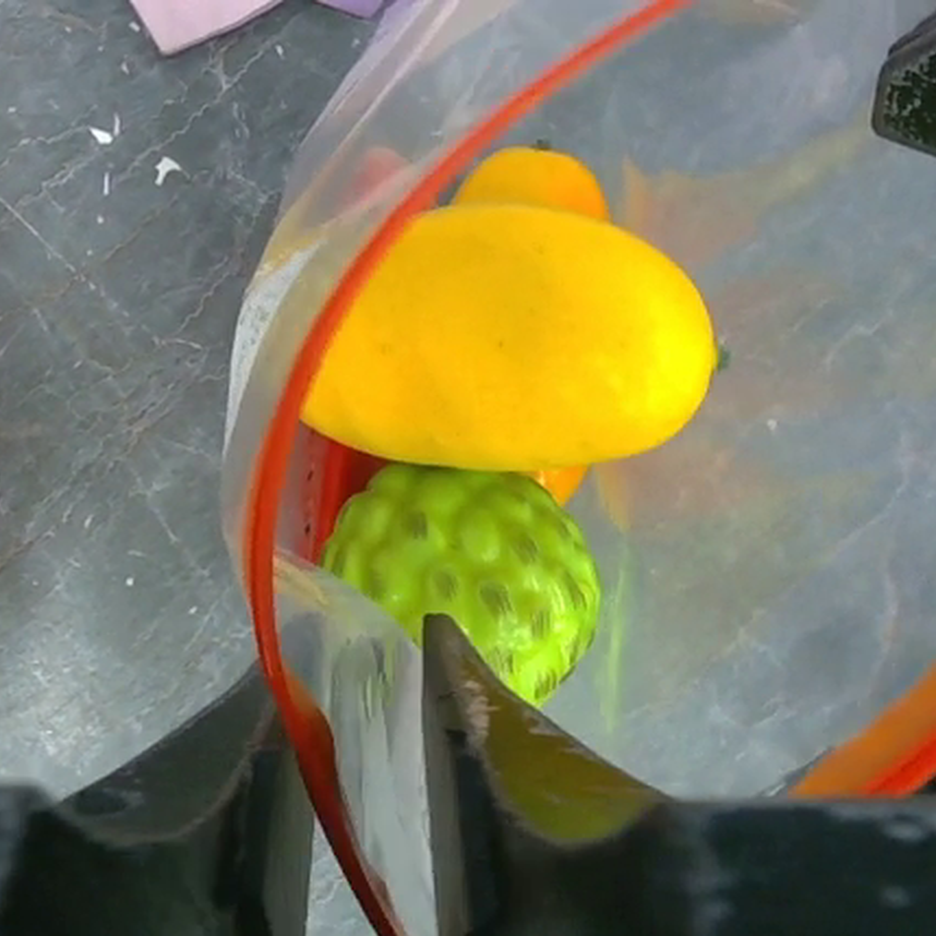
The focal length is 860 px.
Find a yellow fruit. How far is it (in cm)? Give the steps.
Location: (522, 339)
Opposite edges: (501, 469), (526, 206)
Size in the image = √((526 − 501)² + (469 − 206)²) = 264 px
Actual size ≈ 5.9 cm
Distance from the camera = focal length × actual size / size in the image = 860 × 5.9 / 264 = 19.2 cm
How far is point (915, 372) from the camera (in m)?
0.39
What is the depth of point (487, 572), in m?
0.20
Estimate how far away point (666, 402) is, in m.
0.18
